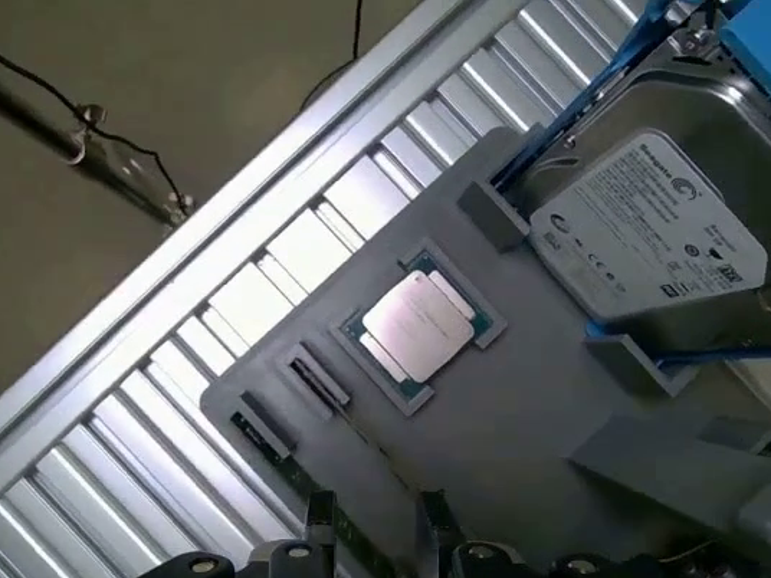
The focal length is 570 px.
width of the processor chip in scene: 4.4 cm.
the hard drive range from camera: 18.8 cm.
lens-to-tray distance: 27.6 cm.
